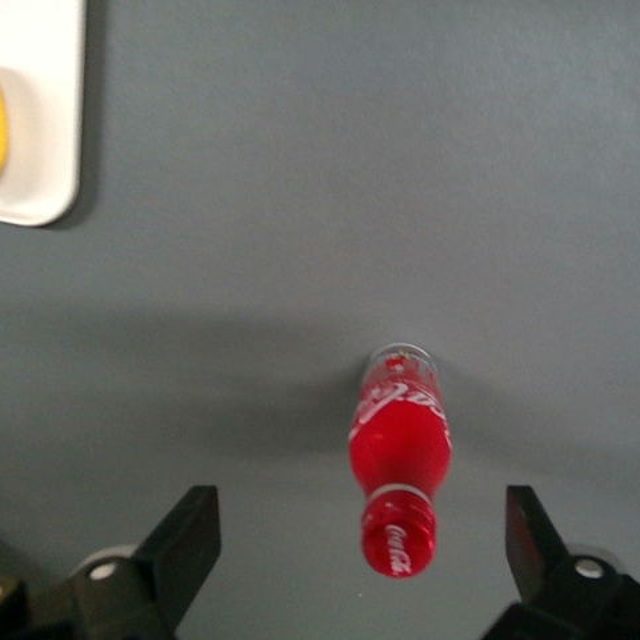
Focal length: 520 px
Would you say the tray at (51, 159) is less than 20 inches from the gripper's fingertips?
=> yes
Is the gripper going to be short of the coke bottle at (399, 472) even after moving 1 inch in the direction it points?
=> yes
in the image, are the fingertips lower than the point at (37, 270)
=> yes
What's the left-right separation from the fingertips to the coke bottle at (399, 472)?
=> right by 0.5 inches
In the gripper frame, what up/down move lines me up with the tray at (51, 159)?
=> up by 5.3 inches
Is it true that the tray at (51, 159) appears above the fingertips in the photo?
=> yes
